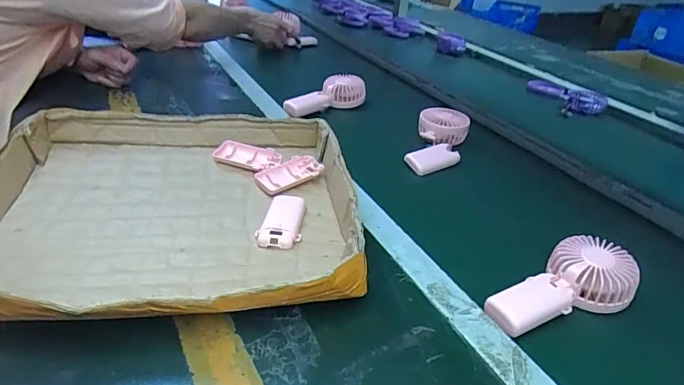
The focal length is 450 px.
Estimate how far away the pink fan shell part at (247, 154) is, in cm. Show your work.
Opposite edges: (215, 150), (280, 163)
Physical size ~ 9.7 cm
Size in the image = sqrt((280 - 215)**2 + (163 - 150)**2) = 66 px
Distance from the camera = focal length * physical size / size in the image = 450 * 9.7 / 66 = 66.1 cm
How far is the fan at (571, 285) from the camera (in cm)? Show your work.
Opposite edges: (484, 304), (638, 266)
Physical size ~ 16.4 cm
Size in the image = sqrt((638 - 484)**2 + (304 - 266)**2) = 159 px
Distance from the camera = focal length * physical size / size in the image = 450 * 16.4 / 159 = 46.4 cm
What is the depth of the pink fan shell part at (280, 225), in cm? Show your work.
Opposite edges: (281, 194), (281, 249)
Physical size ~ 6.5 cm
Size in the image = 249 - 194 = 55 px
Distance from the camera = focal length * physical size / size in the image = 450 * 6.5 / 55 = 53.2 cm
